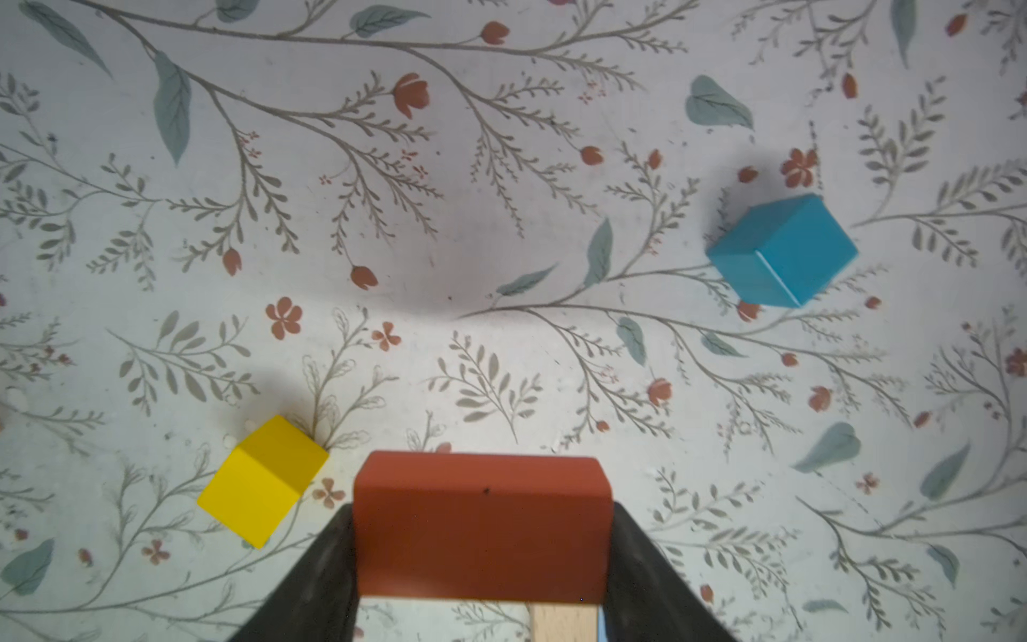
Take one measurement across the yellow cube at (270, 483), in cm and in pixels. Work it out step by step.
Real size ≈ 3.0 cm
Opposite edges: (230, 453), (295, 503)
Size in pixels = √((295 - 230)² + (503 - 453)²) = 82 px
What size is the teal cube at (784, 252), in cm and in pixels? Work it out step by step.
Real size ≈ 4.1 cm
Opposite edges: (749, 210), (817, 293)
Size in pixels = √((817 - 749)² + (293 - 210)²) = 107 px
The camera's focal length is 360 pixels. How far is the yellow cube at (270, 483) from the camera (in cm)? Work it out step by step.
Depth = focal length · real size / size in pixels = 360 · 3.0 / 82 = 13.2 cm
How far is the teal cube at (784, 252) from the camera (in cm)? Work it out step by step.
Depth = focal length · real size / size in pixels = 360 · 4.1 / 107 = 13.8 cm
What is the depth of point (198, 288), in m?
0.159
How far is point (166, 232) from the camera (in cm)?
15.6
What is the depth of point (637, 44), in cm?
15.2
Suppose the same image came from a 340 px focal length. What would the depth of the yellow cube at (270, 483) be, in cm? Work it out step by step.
Depth = focal length · real size / size in pixels = 340 · 3.0 / 82 = 12.4 cm
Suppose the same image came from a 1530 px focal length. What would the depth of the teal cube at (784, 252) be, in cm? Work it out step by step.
Depth = focal length · real size / size in pixels = 1530 · 4.1 / 107 = 58.6 cm
